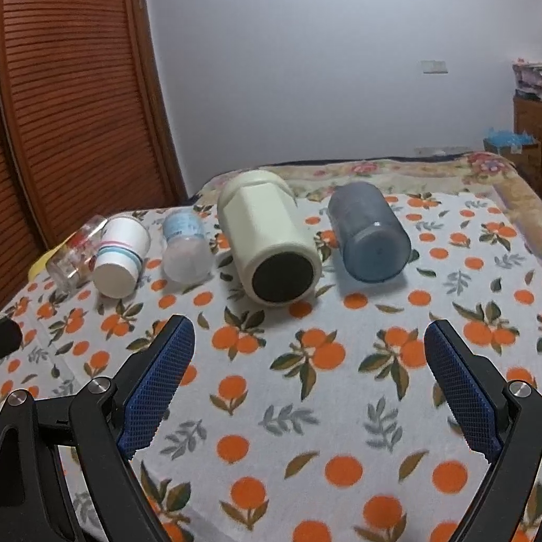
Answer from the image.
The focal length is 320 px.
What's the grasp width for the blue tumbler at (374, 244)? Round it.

about 2 in

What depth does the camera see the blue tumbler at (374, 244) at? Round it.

about 11 in

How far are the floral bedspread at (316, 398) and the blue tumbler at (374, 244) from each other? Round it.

about 5 in

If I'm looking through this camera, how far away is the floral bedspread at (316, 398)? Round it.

about 8 in

